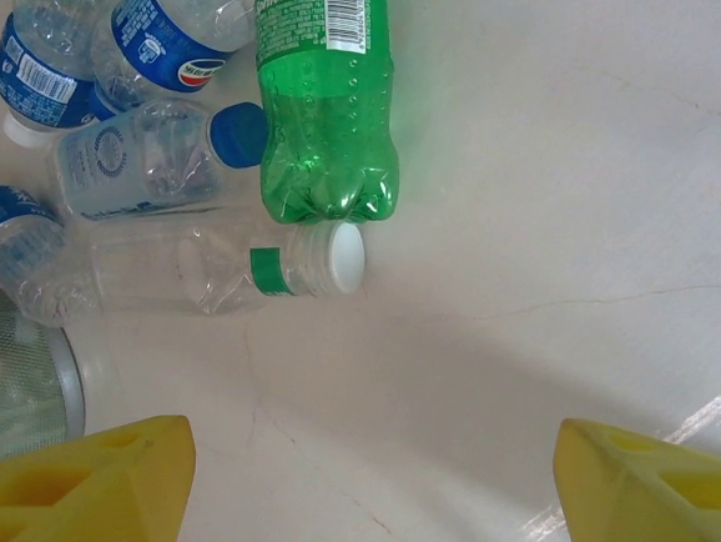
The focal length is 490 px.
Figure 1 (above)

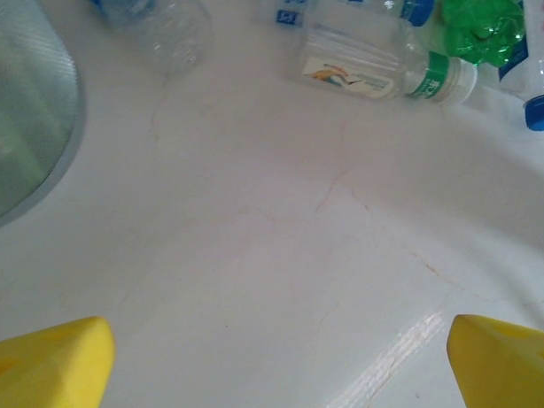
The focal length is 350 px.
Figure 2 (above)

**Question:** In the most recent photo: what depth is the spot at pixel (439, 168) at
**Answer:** 31.6 cm

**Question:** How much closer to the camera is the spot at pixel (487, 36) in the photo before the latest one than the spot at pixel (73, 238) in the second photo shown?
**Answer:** 5.6 cm

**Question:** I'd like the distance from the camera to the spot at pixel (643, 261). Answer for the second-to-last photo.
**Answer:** 20.0 cm

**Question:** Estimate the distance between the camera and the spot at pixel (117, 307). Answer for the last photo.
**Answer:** 26.1 cm

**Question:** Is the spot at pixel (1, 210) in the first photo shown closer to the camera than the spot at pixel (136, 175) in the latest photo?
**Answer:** no

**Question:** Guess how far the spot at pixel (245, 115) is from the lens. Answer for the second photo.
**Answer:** 31.0 cm

